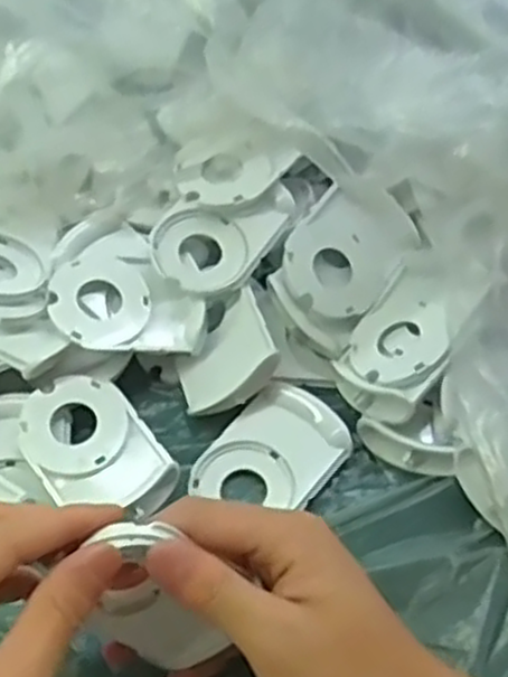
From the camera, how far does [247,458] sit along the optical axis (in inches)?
16.69

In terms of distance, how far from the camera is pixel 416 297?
0.45 m

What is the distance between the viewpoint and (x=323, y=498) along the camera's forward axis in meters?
0.42

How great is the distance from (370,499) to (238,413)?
81 mm

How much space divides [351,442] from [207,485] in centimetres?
7.6

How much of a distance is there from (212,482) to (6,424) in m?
0.11

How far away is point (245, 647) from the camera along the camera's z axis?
0.29m

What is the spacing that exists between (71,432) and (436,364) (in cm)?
18.9

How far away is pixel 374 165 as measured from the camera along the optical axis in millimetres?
386

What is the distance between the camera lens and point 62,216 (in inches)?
19.42

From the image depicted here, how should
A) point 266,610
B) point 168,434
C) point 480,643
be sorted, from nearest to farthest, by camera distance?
point 266,610 → point 480,643 → point 168,434

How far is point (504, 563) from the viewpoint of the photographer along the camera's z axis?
1.214 feet

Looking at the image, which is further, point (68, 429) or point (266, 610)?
point (68, 429)

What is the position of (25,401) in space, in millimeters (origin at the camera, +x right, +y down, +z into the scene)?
(-117, 32, 424)

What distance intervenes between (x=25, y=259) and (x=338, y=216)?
0.570ft

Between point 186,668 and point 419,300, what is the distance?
0.22m

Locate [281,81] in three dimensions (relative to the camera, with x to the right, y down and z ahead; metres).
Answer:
(0.013, -0.120, 0.395)

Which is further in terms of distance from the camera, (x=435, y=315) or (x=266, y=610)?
(x=435, y=315)

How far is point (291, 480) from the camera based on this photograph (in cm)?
41.6

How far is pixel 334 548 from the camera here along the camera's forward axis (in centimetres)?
31.0

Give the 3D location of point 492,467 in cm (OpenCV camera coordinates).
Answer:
(10.8, 5.9, 38.1)

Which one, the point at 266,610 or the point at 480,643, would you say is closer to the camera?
the point at 266,610

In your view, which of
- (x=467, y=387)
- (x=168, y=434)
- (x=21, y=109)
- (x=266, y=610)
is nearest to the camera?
(x=266, y=610)
